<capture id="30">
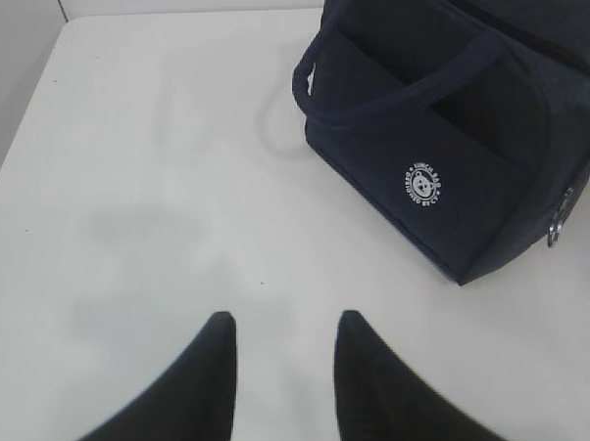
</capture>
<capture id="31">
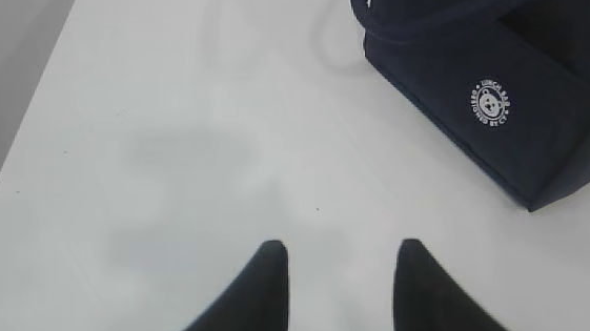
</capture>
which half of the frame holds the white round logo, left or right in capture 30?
right
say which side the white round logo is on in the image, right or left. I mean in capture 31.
right
